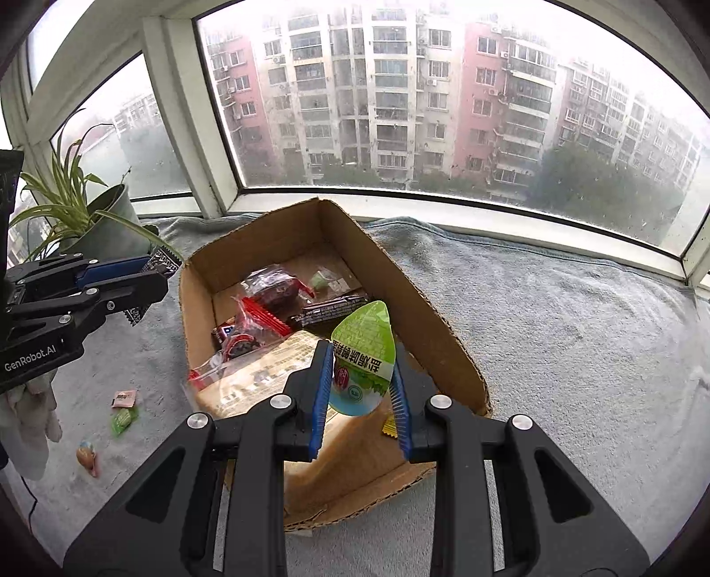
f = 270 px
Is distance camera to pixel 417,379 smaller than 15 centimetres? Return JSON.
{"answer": true}
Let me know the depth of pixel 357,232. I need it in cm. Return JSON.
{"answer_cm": 24.7}
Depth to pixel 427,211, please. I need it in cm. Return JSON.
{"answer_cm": 32.3}
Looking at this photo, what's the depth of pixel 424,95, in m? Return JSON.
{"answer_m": 0.236}
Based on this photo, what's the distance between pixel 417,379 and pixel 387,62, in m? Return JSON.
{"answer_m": 0.288}
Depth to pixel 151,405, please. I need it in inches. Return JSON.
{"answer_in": 7.8}
